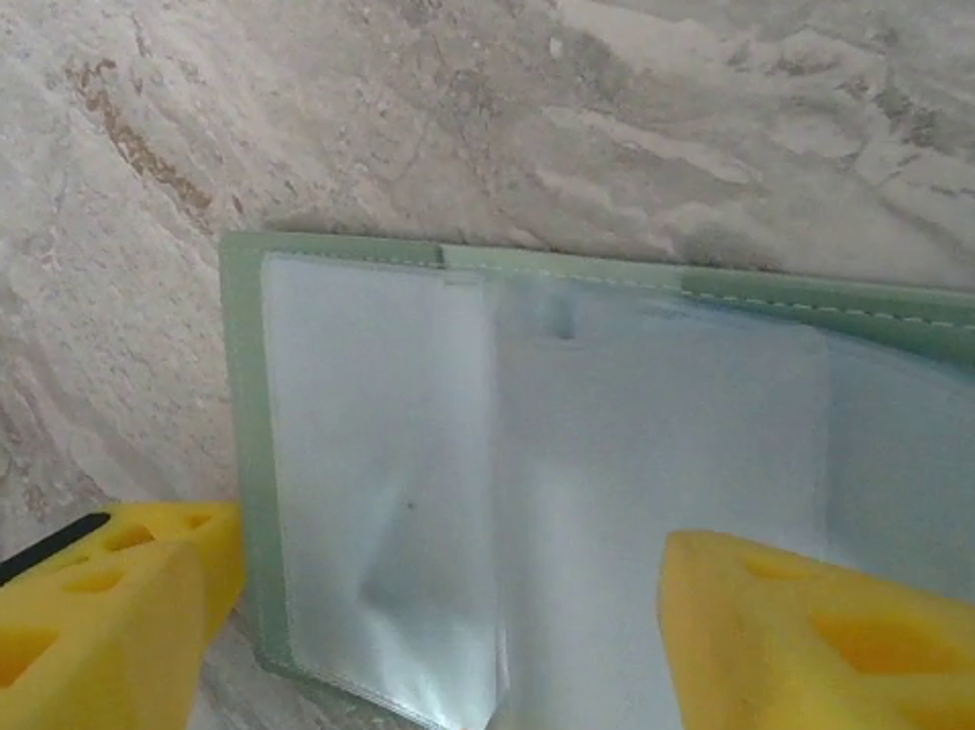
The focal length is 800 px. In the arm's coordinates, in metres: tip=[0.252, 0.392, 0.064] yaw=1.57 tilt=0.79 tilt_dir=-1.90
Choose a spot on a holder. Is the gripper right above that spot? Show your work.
Holder: pixel (584, 457)
Spot straight below the gripper: (586, 475)
Error right in the picture: about -0.001 m
Error up in the picture: about 0.003 m
Picture right, in the arm's axes = (cos(yaw), sin(yaw)) = (cos(1.57), sin(1.57)) = (0.001, 1.000)
Picture up, in the arm's axes = (-sin(yaw), cos(yaw)) = (-1.000, 0.001)
Move = error right * picture right + error up * picture up = -0.001 * (0.001, 1.000) + 0.003 * (-1.000, 0.001) = (-0.003, -0.001) m
New position = tip + move = (0.252, 0.392) + (-0.003, -0.001) = (0.249, 0.391) m
Length of the move = sqrt((-0.003)^2 + (-0.001)^2) = 0.003 m
Lined up (within 0.02 m)? 0.003 < 0.02, so yes
